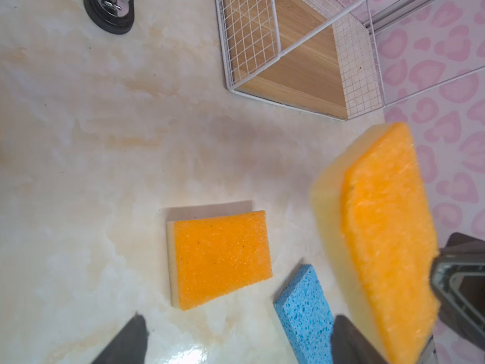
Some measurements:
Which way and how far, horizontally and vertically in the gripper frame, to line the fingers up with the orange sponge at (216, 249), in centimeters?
1.7 cm left, 8.6 cm down.
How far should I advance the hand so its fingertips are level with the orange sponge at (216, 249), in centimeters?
14.0 cm forward.
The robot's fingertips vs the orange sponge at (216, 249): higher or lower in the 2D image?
Lower.
